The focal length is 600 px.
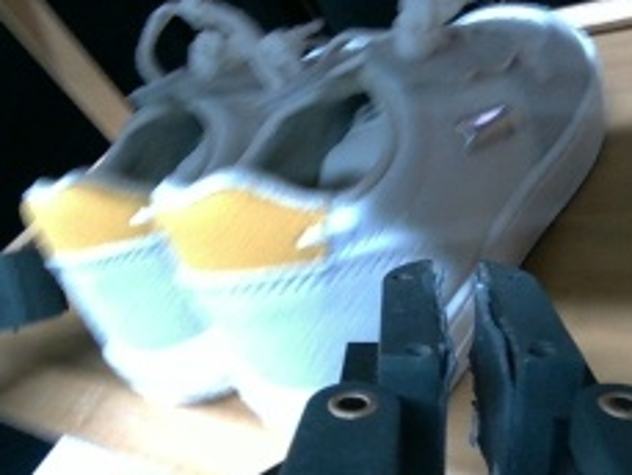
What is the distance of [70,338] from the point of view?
252 millimetres

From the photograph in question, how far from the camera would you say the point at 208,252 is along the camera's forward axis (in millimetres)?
123

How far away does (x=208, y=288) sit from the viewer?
0.125 meters

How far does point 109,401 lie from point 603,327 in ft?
0.519

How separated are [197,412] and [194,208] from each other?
8.3 centimetres

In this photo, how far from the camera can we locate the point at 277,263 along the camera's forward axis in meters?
0.120

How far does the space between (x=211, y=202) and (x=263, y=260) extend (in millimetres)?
15

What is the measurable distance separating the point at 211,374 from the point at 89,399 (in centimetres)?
6.5

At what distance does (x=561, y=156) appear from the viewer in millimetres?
154

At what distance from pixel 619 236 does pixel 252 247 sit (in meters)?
0.095

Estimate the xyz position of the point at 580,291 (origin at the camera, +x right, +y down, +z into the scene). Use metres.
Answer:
(0.066, 0.013, 0.141)

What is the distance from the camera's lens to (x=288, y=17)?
146.0 centimetres

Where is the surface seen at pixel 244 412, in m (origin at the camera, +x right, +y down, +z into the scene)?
(-0.020, 0.049, 0.170)

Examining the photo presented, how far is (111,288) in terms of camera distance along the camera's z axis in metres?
0.158

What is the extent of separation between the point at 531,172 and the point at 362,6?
4.749 ft

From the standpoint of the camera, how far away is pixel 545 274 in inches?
5.94

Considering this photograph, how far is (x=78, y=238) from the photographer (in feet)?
0.507

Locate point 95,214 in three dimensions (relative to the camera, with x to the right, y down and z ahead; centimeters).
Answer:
(-5.2, -0.5, 15.2)
